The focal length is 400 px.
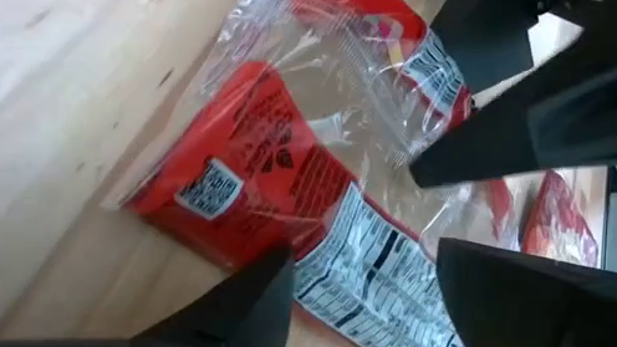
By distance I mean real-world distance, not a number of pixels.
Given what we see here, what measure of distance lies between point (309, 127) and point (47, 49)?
0.061 m

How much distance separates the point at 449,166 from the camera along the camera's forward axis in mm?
129

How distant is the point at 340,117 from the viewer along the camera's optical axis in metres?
0.122

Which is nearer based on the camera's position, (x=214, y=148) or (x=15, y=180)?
(x=15, y=180)

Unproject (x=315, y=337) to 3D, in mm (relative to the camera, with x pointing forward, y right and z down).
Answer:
(116, 2, 48)

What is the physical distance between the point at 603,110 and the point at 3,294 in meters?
0.150

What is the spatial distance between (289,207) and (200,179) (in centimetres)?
2.4

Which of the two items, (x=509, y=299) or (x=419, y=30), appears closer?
(x=509, y=299)

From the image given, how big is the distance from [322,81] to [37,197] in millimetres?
77

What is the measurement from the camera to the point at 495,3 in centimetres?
14.9

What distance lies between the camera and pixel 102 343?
0.036 metres

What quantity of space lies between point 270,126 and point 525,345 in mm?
74

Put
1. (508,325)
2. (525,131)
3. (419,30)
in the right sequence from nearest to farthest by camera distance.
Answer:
(508,325) → (525,131) → (419,30)

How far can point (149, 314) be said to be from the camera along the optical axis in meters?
0.080

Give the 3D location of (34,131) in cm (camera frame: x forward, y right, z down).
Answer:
(7.6, -5.0, -0.8)

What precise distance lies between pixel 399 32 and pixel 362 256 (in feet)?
0.255

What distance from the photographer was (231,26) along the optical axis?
108 millimetres

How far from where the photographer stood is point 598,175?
0.397 m

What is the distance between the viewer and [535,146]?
0.117 meters

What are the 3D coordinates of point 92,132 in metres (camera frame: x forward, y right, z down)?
(0.082, -0.043, -0.008)

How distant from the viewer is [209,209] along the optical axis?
93 millimetres

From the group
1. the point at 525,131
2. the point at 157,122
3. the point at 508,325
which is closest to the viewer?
the point at 508,325
